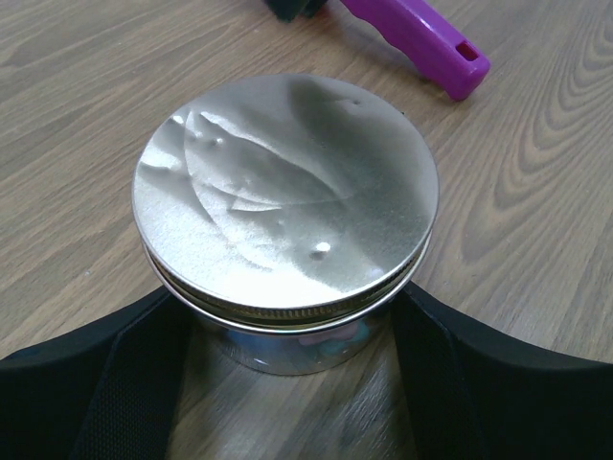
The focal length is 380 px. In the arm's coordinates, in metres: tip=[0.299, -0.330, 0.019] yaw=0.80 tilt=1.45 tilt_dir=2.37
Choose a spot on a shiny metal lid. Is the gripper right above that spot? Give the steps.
Shiny metal lid: pixel (285, 191)
Where the gripper would land: (293, 281)
Gap right in the image: about 0.000 m
Gap up in the image: about -0.006 m (measured in the arm's xy plane; from this camera angle, the point appears above the landing spot)
Image right, in the arm's axes = (cos(yaw), sin(yaw)) = (cos(0.80), sin(0.80)) = (0.697, 0.717)
Image up, in the arm's axes = (-sin(yaw), cos(yaw)) = (-0.717, 0.697)
Move = gap right * image right + gap up * image up = 0.000 * (0.697, 0.717) + (-0.006) * (-0.717, 0.697) = (0.004, -0.004) m
New position = tip + move = (0.299, -0.330) + (0.004, -0.004) = (0.303, -0.334) m
Length of the move = sqrt(0.004^2 + (-0.004)^2) = 0.006 m
Lined up (within 0.02 m)? 0.006 < 0.02, so yes
